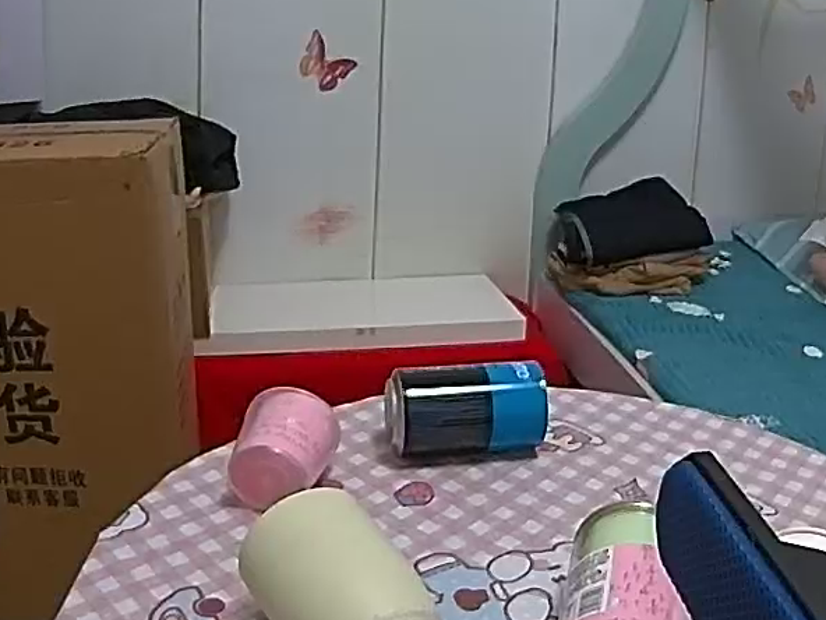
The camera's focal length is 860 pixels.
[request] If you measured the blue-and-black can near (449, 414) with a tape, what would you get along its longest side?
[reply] roughly 11.6 cm
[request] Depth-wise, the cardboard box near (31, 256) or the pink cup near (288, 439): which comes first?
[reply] the pink cup
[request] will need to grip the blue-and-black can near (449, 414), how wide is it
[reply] roughly 6.5 cm
